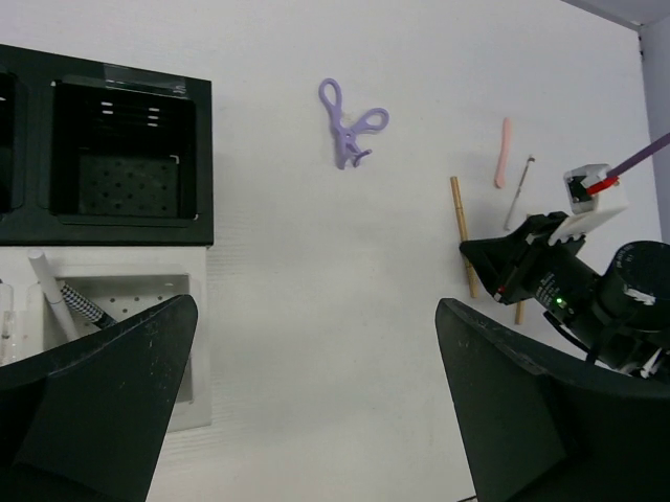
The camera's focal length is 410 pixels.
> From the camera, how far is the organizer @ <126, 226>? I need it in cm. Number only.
22.7
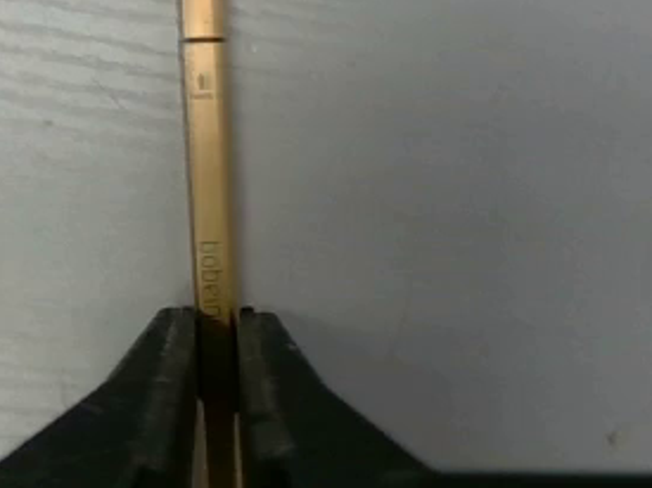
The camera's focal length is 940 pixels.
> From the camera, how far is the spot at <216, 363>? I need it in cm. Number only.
14.8
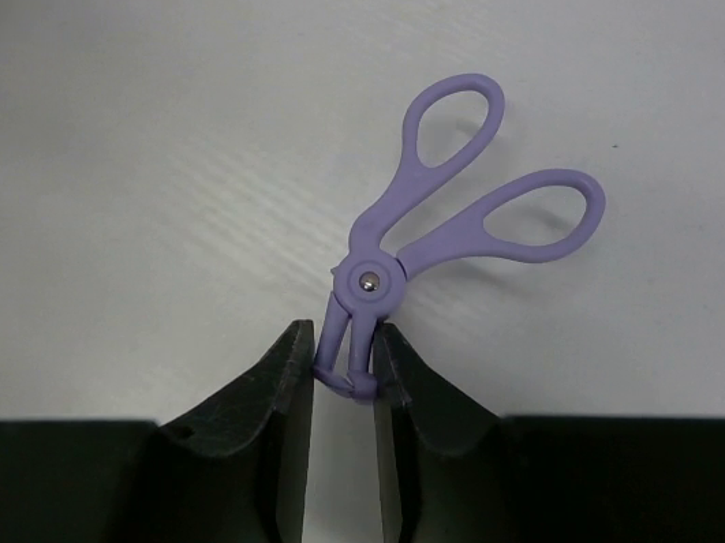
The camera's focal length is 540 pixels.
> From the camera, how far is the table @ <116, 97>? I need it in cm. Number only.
19.1
